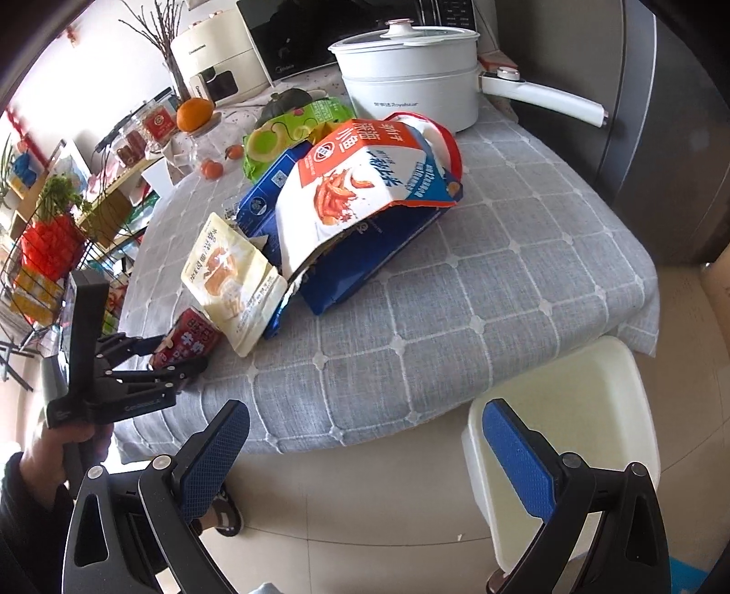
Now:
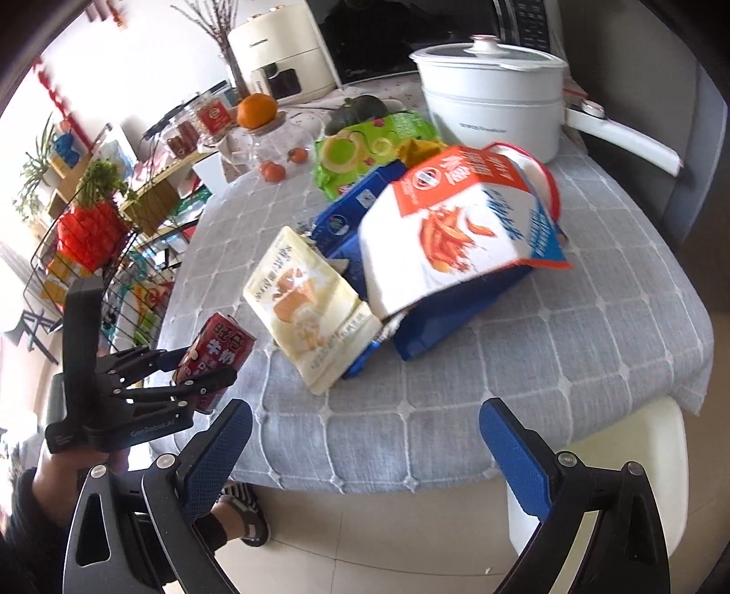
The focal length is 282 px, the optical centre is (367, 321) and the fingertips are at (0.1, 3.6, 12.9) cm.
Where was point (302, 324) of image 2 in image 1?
[227, 295]
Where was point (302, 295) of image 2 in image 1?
[226, 270]
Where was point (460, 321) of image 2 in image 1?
[363, 273]
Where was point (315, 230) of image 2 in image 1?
[239, 213]
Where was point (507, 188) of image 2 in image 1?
[395, 147]
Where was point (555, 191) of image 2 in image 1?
[454, 148]
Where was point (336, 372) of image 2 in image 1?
[256, 333]
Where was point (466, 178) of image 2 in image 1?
[354, 144]
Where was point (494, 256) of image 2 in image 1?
[372, 203]
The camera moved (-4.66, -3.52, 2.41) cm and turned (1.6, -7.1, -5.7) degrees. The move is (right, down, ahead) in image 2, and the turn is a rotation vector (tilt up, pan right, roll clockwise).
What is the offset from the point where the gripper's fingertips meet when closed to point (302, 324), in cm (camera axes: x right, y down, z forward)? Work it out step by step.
Same point in image 1: (227, 295)
Lens distortion: too large to triangulate
Estimated depth ≈ 25.5 cm
Right of the camera = (x - centre x) * depth / focal length = (302 - 367) * 25.5 / 282 = -5.9 cm
Down from the camera = (y - centre y) * depth / focal length = (324 - 321) * 25.5 / 282 = 0.3 cm
Offset = (right, down, depth) - fingertips = (-5.9, 0.3, 25.5) - (0.1, 3.6, 12.9) = (-6.0, -3.3, 12.6) cm
Between the fingers? no
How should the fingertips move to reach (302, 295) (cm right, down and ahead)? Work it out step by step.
Same point in image 1: (226, 270)
Lens distortion: too large to triangulate
Estimated depth ≈ 25.7 cm
Right of the camera = (x - centre x) * depth / focal length = (302 - 367) * 25.7 / 282 = -5.9 cm
Down from the camera = (y - centre y) * depth / focal length = (295 - 321) * 25.7 / 282 = -2.4 cm
Offset = (right, down, depth) - fingertips = (-5.9, -2.4, 25.7) - (0.1, 3.6, 12.9) = (-6.0, -6.0, 12.8) cm
Between the fingers? no
